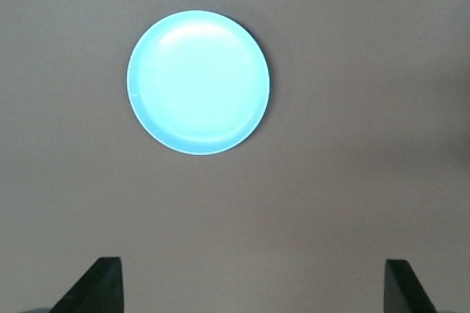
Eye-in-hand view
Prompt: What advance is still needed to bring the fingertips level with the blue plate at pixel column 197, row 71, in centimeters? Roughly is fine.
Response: 42 cm

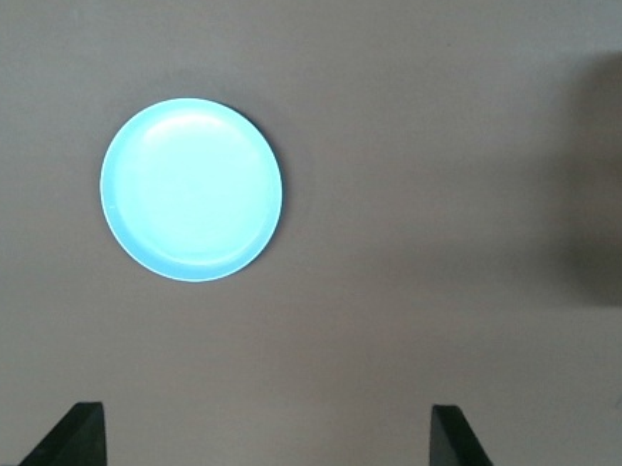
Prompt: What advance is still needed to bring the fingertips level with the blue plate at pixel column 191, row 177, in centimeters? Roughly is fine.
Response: 41 cm

